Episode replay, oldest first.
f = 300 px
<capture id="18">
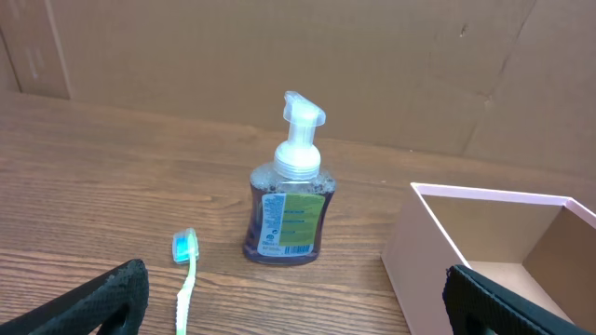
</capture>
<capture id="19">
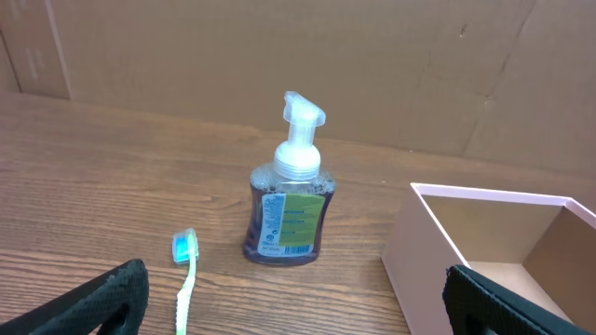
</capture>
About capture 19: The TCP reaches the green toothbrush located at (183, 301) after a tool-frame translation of ninety-nine millimetres to the left, one hundred forty-six millimetres down and one hundred eleven millimetres forward.
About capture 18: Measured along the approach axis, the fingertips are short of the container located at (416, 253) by one hundred forty millimetres.
